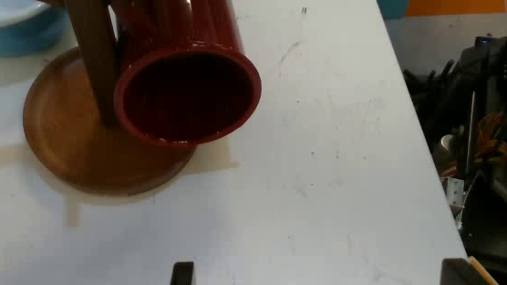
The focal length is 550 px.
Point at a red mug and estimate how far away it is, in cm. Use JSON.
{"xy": [190, 86], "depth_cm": 43.7}
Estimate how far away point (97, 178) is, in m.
0.429
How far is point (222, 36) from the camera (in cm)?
35.3
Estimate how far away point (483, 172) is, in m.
0.770
